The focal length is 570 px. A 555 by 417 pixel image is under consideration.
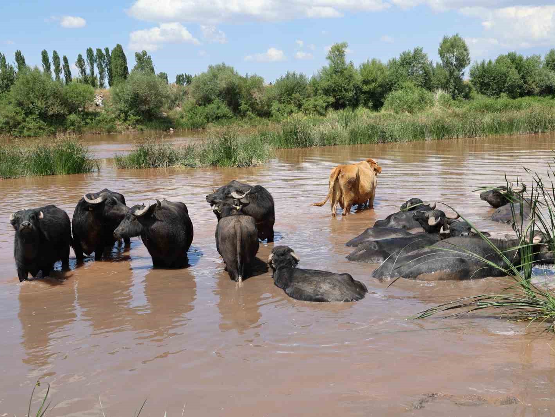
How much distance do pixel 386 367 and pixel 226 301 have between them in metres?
2.38

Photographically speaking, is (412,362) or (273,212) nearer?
(412,362)

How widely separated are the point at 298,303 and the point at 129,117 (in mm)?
63979

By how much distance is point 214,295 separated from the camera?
21.1 ft

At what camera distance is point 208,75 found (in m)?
74.5

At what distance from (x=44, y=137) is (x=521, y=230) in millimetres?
23772

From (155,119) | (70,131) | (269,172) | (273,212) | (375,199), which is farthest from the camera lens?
(155,119)

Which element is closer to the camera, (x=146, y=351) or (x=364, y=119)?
(x=146, y=351)

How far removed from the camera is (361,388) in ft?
13.0

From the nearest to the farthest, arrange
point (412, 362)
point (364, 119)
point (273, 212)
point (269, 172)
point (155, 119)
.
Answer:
point (412, 362) < point (273, 212) < point (269, 172) < point (364, 119) < point (155, 119)

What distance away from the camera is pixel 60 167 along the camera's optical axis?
19.8 m

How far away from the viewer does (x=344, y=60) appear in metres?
72.7

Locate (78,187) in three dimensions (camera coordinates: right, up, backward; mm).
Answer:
(-5613, 579, -16057)

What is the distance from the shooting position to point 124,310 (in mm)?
5990

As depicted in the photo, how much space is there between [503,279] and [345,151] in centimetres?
2002

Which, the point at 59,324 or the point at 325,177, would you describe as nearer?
the point at 59,324

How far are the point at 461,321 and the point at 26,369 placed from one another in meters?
3.72

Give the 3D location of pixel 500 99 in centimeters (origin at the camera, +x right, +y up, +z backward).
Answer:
(2631, 1290, -6741)

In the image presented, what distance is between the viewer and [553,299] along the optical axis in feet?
15.3

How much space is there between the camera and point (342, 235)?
30.6 ft

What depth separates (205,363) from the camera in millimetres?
4490

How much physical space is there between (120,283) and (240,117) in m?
65.1

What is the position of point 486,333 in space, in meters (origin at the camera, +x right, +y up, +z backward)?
(1.77, -1.06, -4.82)
